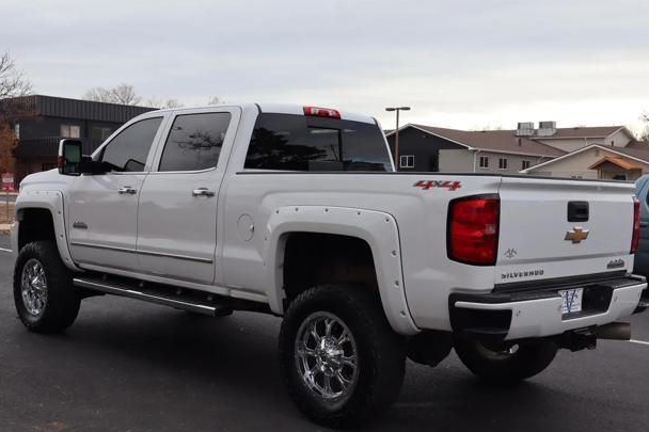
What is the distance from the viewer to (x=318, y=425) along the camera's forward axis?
4.80m

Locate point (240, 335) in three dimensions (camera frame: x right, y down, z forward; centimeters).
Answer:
(-85, 122, 755)

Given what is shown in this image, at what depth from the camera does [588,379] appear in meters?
6.14

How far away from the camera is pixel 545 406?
17.6 feet

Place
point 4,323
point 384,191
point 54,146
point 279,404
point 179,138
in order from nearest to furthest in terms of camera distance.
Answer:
point 384,191
point 279,404
point 179,138
point 4,323
point 54,146

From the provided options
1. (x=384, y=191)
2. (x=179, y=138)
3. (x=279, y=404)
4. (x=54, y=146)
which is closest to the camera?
(x=384, y=191)

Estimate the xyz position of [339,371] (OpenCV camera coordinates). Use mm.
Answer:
(100, 1003, 4760)

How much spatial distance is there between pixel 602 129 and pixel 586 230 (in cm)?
6924

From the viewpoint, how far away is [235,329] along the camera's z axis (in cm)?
786

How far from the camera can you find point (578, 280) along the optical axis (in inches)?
183

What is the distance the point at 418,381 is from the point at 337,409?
4.80ft

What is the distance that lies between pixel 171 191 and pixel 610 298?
334cm

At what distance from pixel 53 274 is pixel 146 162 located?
1670 mm

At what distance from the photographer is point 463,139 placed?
182ft

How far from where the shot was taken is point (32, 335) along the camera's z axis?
726 centimetres

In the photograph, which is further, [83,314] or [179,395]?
[83,314]

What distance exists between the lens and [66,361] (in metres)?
6.31

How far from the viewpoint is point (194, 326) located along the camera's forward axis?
793cm

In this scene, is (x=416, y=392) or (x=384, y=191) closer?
(x=384, y=191)

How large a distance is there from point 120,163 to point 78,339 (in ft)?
5.94

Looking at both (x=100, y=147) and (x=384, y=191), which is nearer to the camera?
(x=384, y=191)

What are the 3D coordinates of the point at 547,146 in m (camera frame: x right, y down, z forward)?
(19.56, -6.10, 64.93)

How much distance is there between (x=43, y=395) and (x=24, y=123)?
2283 inches
